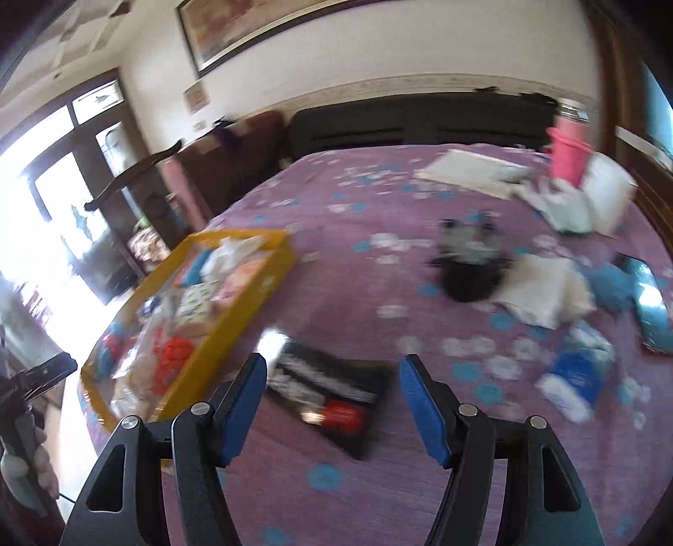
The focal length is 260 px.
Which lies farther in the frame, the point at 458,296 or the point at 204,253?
the point at 204,253

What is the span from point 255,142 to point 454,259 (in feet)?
5.493

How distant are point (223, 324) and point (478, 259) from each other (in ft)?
0.785

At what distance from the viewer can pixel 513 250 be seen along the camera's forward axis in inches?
9.93

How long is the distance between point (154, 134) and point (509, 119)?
3.531 m

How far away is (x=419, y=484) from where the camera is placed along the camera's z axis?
0.130 meters

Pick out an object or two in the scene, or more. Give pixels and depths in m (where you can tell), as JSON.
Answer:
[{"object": "purple floral bedspread", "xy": [378, 201], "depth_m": 0.401}, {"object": "dark-framed glass door", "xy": [63, 201]}, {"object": "flat black packet", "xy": [332, 388], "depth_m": 0.159}]

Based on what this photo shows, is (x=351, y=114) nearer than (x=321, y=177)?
No

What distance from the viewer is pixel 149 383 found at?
210mm

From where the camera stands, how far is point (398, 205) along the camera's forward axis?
379 millimetres

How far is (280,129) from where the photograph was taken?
1.621m

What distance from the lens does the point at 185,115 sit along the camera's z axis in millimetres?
1900

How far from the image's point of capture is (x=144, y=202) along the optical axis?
2.332 feet

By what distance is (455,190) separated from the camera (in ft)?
1.250

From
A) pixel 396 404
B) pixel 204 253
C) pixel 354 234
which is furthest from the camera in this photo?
pixel 204 253

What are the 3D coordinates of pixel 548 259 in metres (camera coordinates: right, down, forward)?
(0.202, -0.028, 0.177)

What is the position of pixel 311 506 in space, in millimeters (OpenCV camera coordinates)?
(-15, 152, 133)

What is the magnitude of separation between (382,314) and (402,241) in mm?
116
